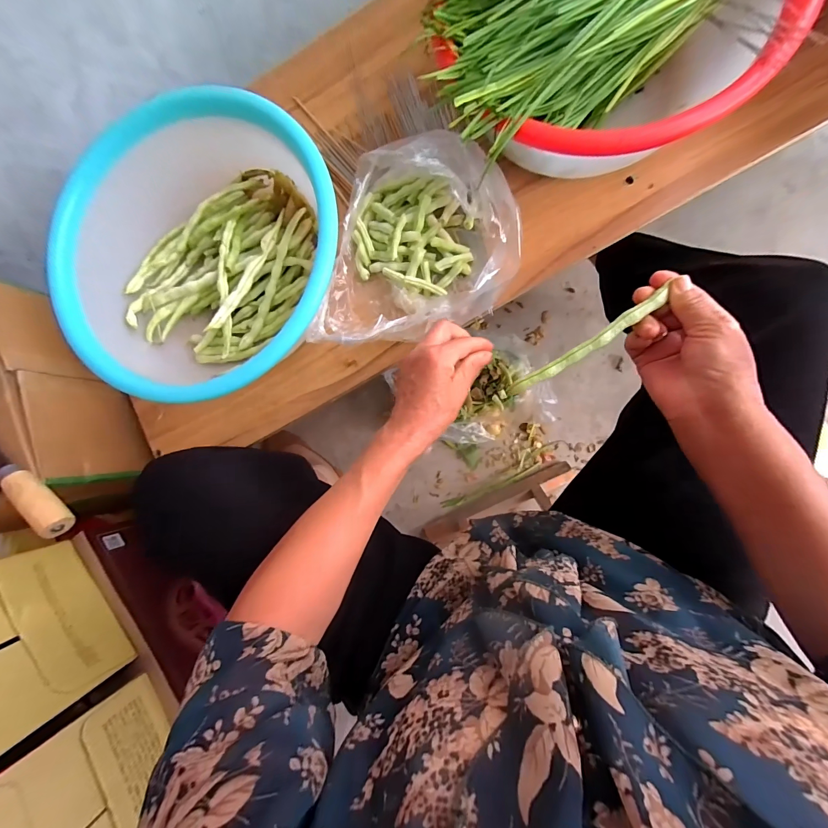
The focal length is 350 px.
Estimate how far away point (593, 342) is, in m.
0.320
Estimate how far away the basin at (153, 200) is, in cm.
46.8
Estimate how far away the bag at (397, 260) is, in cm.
43.5
